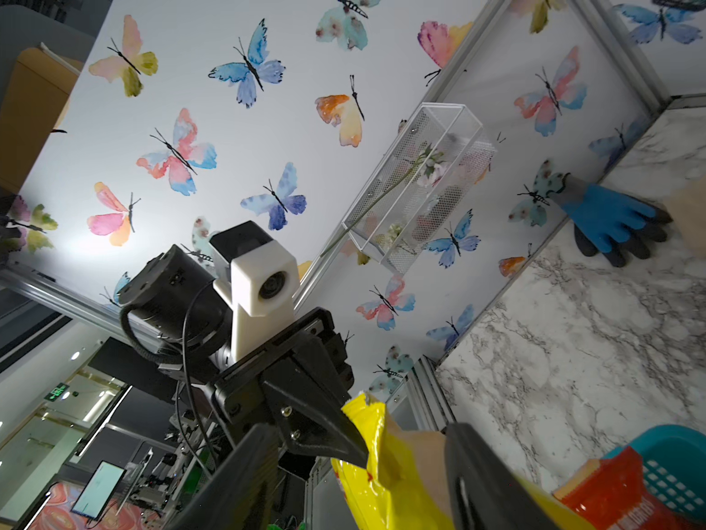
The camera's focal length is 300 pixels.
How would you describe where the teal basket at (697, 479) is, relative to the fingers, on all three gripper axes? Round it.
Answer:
Move the gripper 34 cm right, 22 cm down and 13 cm forward.
